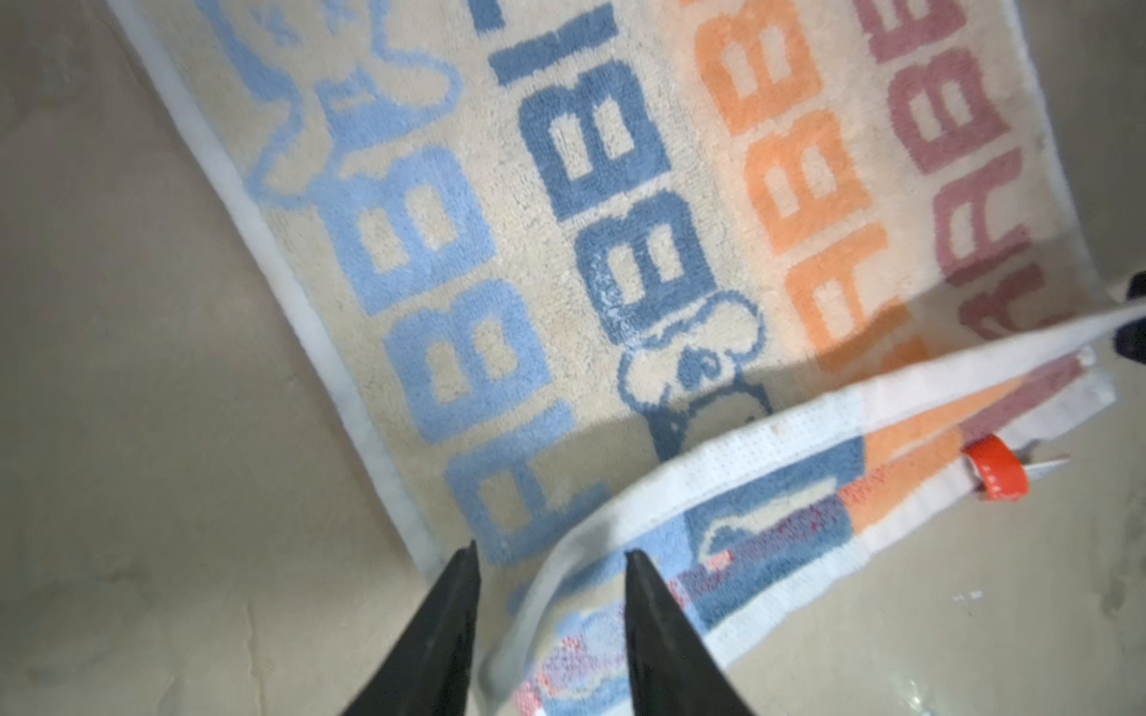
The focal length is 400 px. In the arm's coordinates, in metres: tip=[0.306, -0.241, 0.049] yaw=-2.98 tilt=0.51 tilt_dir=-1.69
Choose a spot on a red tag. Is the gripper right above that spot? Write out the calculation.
Red tag: pixel (992, 475)
Where the gripper would land: (532, 524)
Error right in the picture ≈ 0.170 m
Error up in the picture ≈ 0.008 m
Picture right, in the arm's axes = (cos(yaw), sin(yaw)) = (cos(-2.98), sin(-2.98)) = (-0.987, -0.161)
Picture up, in the arm's axes = (-sin(yaw), cos(yaw)) = (0.161, -0.987)
Move = error right * picture right + error up * picture up = 0.170 * (-0.987, -0.161) + 0.008 * (0.161, -0.987) = (-0.167, -0.035) m
New position = tip + move = (0.306, -0.241) + (-0.167, -0.035) = (0.139, -0.276) m
Length of the move = sqrt((-0.167)^2 + (-0.035)^2) = 0.171 m
Lined up (within 0.02 m)? 0.171 >= 0.02, so no
